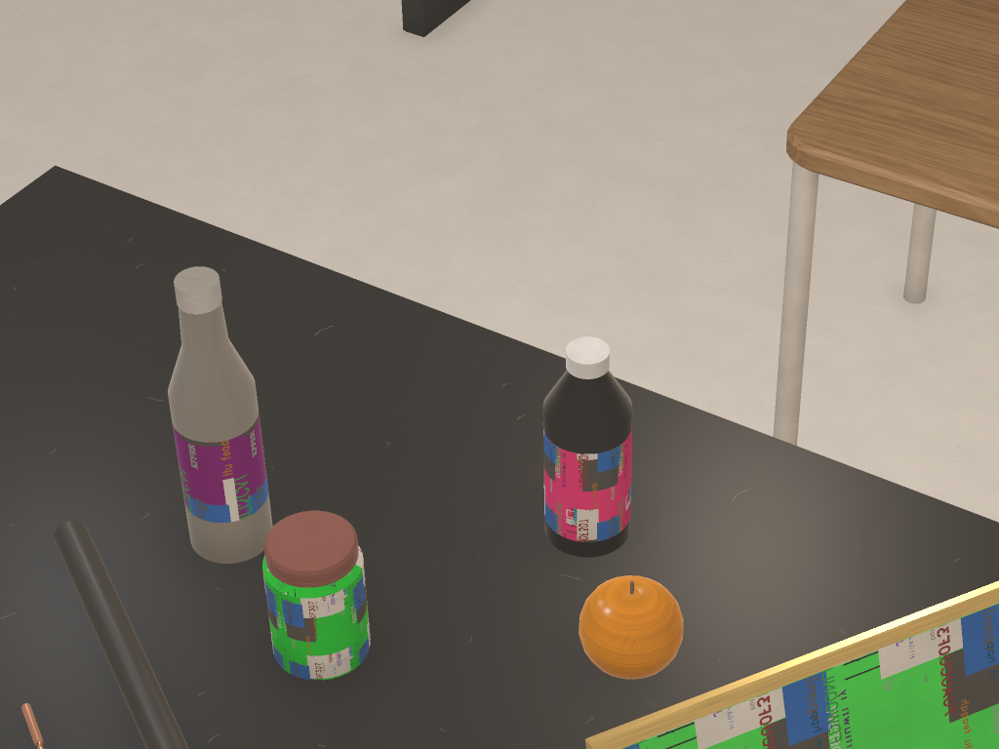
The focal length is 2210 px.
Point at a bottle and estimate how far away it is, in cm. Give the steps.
Position in the image: (217, 429)
Edge pixels: (172, 420), (258, 409)
Apparent size = √((258 − 172)² + (420 − 409)²) = 87 px
Real size ≈ 5.9 cm
Depth = focal length × real size ÷ apparent size = 2210 × 5.9 ÷ 87 = 149.9 cm
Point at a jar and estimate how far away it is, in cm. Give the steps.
Position in the image: (316, 595)
Edge pixels: (308, 511), (323, 679)
Apparent size = √((323 − 308)² + (679 − 511)²) = 169 px
Real size ≈ 11.5 cm
Depth = focal length × real size ÷ apparent size = 2210 × 11.5 ÷ 169 = 150.4 cm
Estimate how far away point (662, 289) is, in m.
2.855
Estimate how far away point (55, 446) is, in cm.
168.5
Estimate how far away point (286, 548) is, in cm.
144.3
